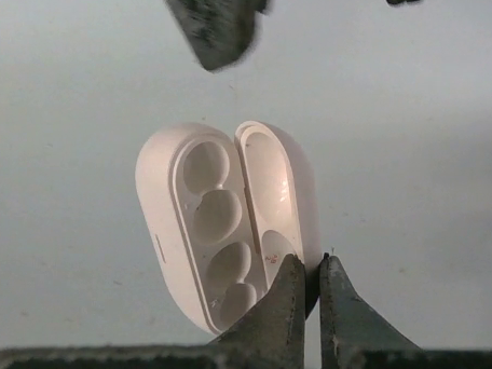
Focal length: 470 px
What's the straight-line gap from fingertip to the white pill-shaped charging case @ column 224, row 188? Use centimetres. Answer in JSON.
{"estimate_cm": 4.1}

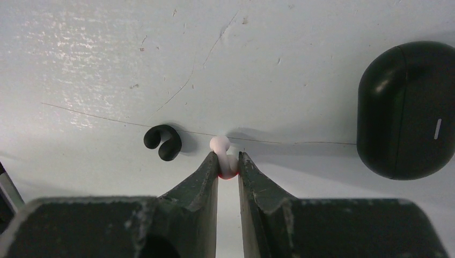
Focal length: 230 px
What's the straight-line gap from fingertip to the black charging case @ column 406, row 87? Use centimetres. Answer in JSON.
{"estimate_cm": 9.8}

